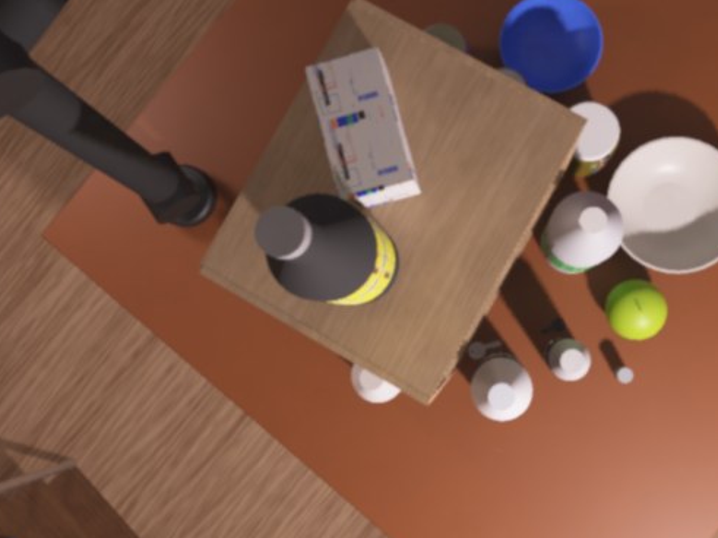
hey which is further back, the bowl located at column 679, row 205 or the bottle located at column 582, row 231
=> The bowl.
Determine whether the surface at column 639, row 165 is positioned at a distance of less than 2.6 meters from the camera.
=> Yes.
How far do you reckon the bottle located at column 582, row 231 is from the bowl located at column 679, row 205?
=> 0.34 meters.
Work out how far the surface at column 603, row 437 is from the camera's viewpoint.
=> 1.31 meters.
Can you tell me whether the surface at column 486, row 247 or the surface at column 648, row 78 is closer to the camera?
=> The surface at column 486, row 247.
